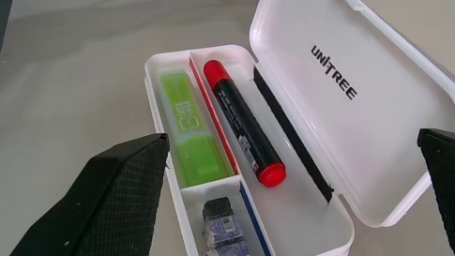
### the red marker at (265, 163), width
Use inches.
0.7 inches

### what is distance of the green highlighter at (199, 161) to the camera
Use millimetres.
225 millimetres

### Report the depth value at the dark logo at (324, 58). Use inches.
9.7 inches

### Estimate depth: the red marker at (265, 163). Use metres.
0.223 metres

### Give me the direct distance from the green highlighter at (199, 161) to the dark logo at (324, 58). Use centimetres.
10.6 centimetres

